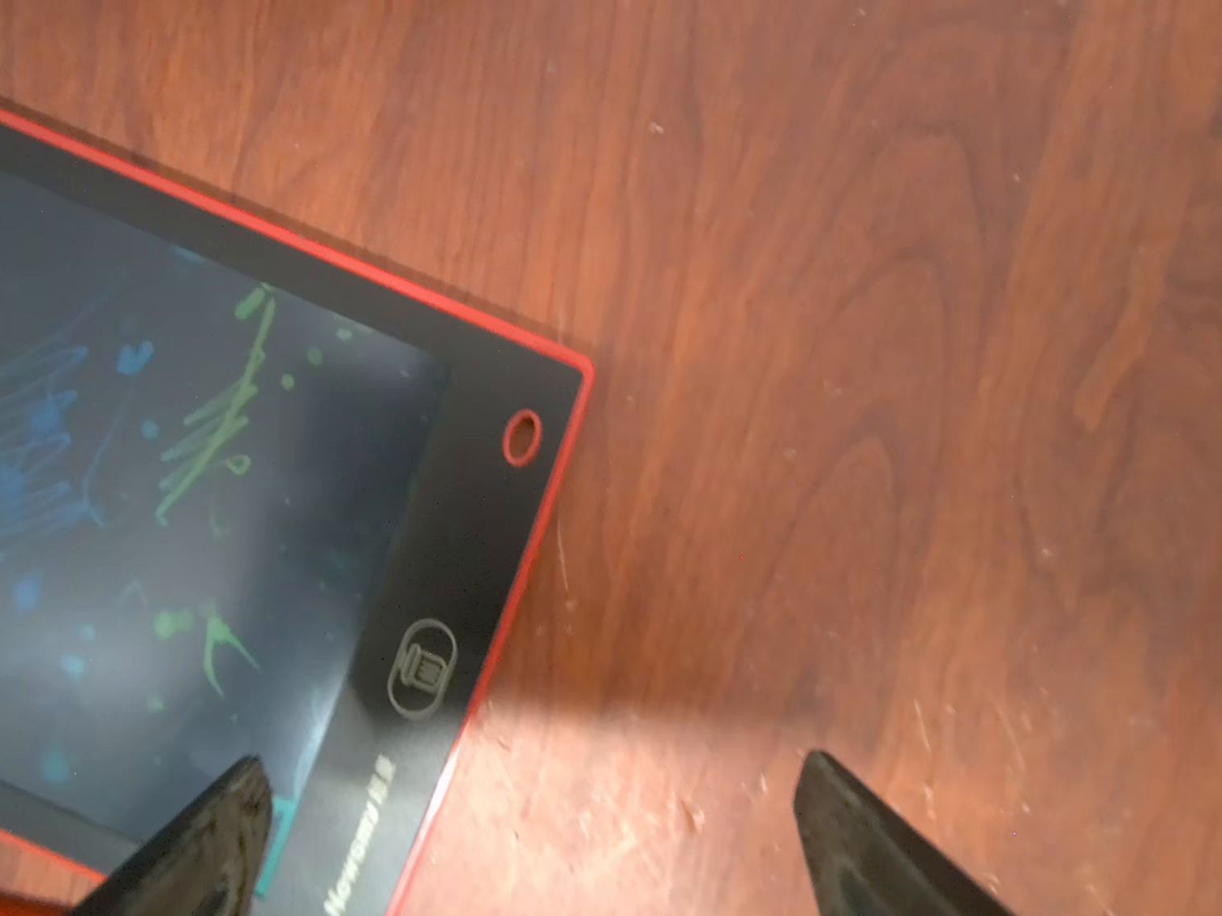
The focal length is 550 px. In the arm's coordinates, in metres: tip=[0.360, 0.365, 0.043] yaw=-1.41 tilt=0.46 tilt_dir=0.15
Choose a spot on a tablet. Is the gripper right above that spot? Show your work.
Tablet: pixel (176, 468)
Spot straight below the gripper: (546, 721)
Gap right in the image: about -0.083 m
Gap up in the image: about 0.052 m
Image right, in the arm's axes = (cos(yaw), sin(yaw)) = (cos(-1.41), sin(-1.41)) = (0.160, -0.987)
Image up, in the arm's axes = (-sin(yaw), cos(yaw)) = (0.987, 0.160)
Move = gap right * image right + gap up * image up = -0.083 * (0.160, -0.987) + 0.052 * (0.987, 0.160) = (0.038, 0.090) m
Goal = tip + move = (0.360, 0.365) + (0.038, 0.090) = (0.398, 0.455) m
Distance to move = sqrt(0.038^2 + 0.090^2) = 0.098 m
Lined up (within 0.02 m)? 0.098 >= 0.02, so no
